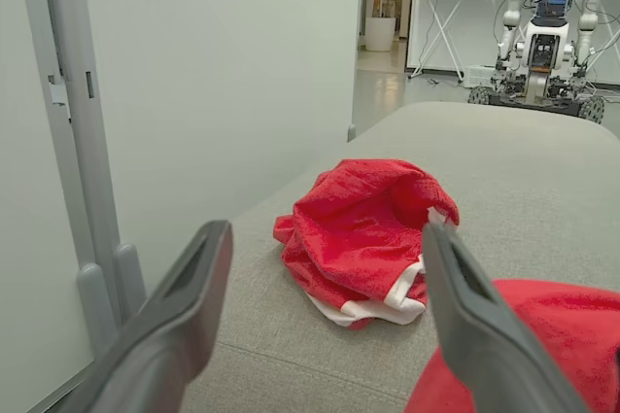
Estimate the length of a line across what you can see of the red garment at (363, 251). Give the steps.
Physical size: about 14.3 cm
Opposite edges: (314, 302), (434, 179)
Size in pixels = sqrt((434 - 314)^2 + (302 - 179)^2) = 172 px
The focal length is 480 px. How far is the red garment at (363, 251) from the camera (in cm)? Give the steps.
Depth = focal length * physical size / size in pixels = 480 * 14.3 / 172 = 39.9 cm
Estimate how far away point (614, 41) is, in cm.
315.3
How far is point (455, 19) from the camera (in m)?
3.682
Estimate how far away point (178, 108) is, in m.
0.778
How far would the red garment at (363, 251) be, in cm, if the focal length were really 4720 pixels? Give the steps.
Depth = focal length * physical size / size in pixels = 4720 * 14.3 / 172 = 392.4 cm
